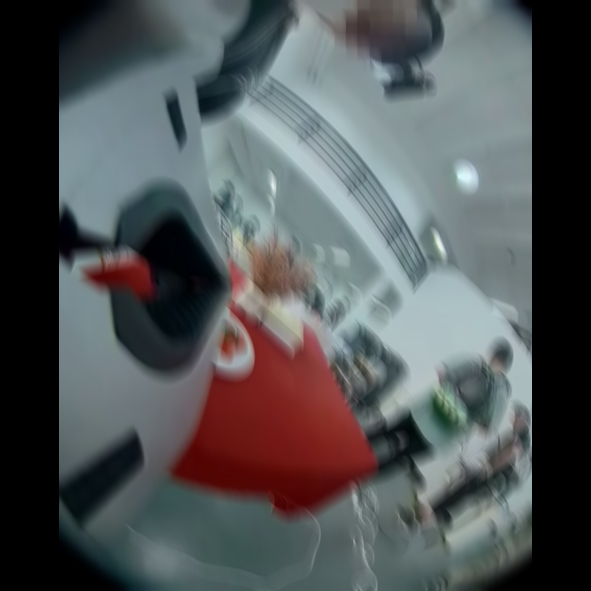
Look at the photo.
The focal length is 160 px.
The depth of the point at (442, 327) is 2.27 m.
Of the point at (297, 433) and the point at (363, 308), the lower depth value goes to the point at (297, 433).
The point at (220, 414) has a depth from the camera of 0.17 m.
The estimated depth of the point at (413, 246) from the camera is 3.38 m.
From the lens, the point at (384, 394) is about 2.11 m away.
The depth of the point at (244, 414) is 0.20 m.
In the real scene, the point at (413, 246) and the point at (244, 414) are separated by 4.70 m, point to point.
